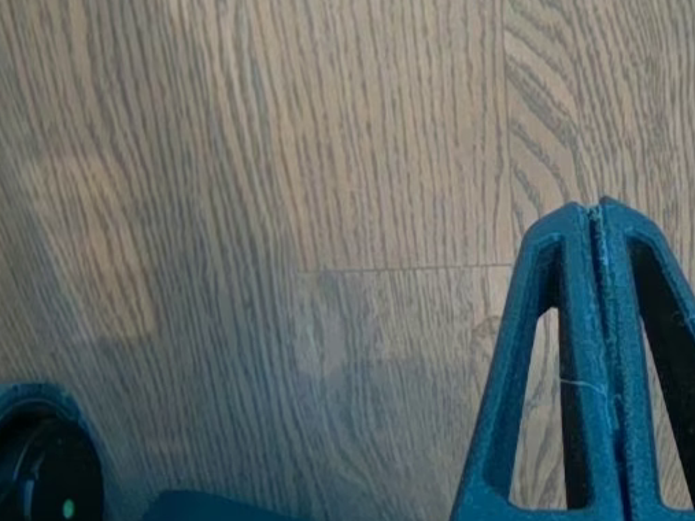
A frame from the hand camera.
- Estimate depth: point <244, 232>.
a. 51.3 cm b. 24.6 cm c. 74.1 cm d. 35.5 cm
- a
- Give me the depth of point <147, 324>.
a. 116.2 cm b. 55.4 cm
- b
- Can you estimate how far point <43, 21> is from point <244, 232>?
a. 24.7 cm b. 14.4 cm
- b
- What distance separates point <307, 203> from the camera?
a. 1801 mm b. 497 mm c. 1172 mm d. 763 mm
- b
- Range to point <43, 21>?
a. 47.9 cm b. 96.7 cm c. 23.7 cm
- a
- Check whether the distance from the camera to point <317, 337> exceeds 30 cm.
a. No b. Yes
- b
